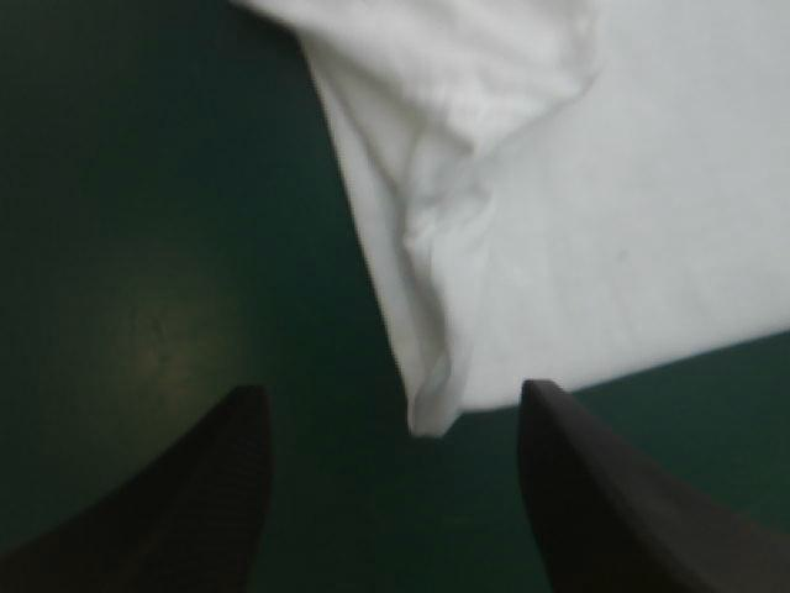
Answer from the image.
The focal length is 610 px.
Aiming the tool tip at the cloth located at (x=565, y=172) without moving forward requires 6 centimeters to the right and 3 centimeters up.
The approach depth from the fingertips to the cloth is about 9 centimeters.
